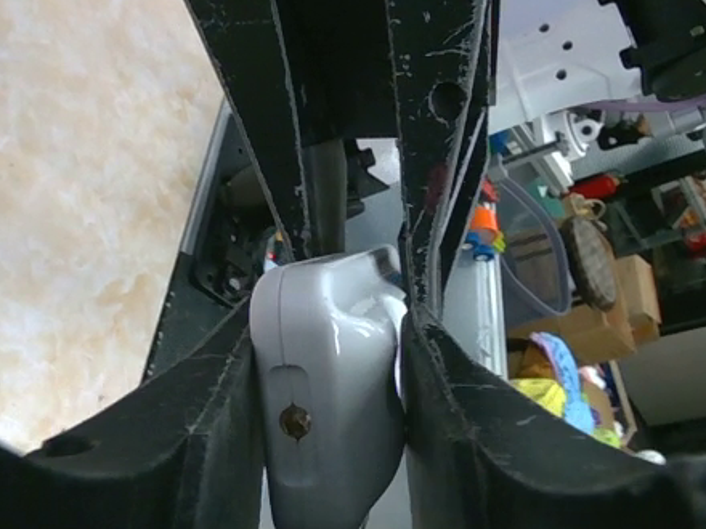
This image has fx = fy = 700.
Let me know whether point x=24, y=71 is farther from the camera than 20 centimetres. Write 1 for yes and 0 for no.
1
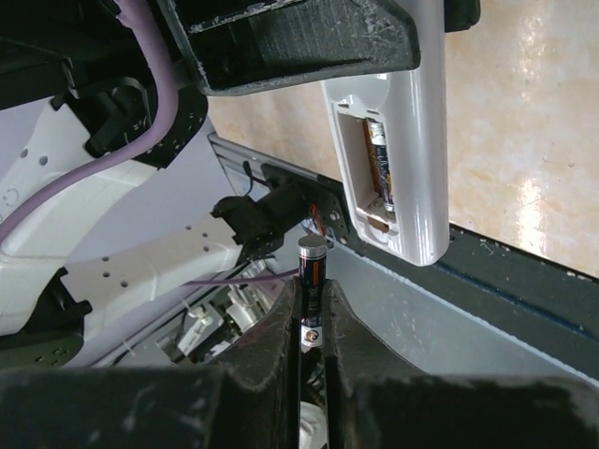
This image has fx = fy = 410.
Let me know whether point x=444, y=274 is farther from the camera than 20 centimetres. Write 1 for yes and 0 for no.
1
